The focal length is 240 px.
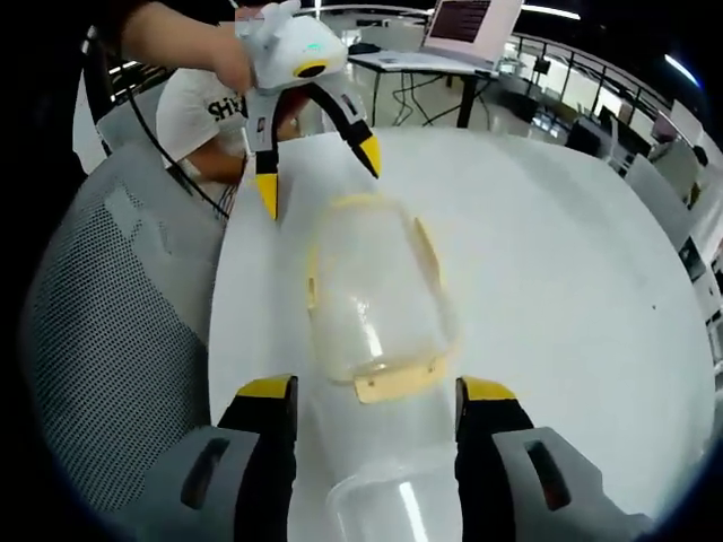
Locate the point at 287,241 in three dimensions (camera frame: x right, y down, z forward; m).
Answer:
(-0.085, -0.035, 0.232)

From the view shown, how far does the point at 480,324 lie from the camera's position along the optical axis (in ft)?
0.594

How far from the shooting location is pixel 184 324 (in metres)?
0.176

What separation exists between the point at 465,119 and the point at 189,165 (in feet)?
2.687

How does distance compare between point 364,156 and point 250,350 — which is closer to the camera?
point 250,350

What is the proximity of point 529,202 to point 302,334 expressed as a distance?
0.337m

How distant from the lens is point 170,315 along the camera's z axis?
163 millimetres

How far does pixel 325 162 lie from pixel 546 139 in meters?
3.964

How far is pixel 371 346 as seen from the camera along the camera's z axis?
173 mm

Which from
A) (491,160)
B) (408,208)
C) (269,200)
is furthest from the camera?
(491,160)

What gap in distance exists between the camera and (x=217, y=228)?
0.244 meters

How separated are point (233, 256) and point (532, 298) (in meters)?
0.306

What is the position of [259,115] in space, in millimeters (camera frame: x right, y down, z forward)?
(-100, -143, 163)

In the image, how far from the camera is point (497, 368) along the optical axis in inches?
6.26

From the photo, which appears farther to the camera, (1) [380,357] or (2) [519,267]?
(2) [519,267]

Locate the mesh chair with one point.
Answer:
(102, 339)

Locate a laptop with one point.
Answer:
(469,23)

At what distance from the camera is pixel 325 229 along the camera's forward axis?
24.0 centimetres

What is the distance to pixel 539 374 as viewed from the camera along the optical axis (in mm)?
152
